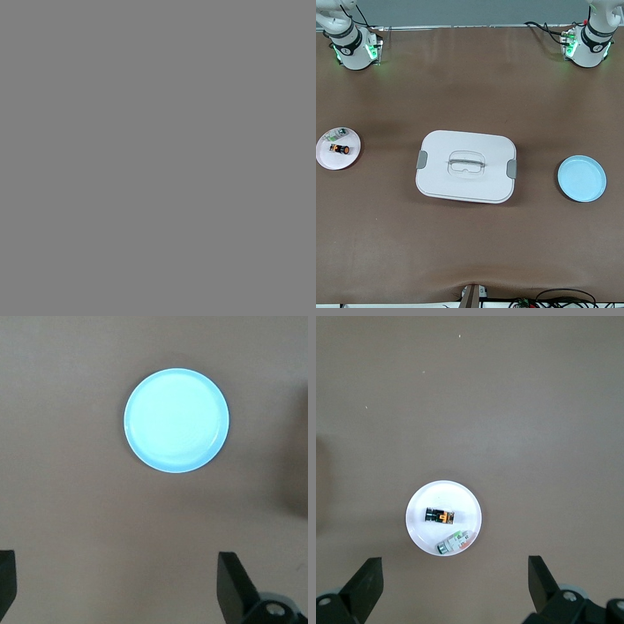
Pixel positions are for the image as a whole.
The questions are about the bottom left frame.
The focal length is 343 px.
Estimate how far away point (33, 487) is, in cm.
64.4
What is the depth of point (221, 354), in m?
0.609
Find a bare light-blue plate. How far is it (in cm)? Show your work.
Pixel: (176, 421)
Opposite edges: (123, 420), (228, 420)
Span in the image = 228 - 123 = 105 px
Actual span ≈ 18.6 cm
Depth = focal length × actual span / span in the image = 343 × 18.6 / 105 = 60.8 cm
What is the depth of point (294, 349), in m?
0.605
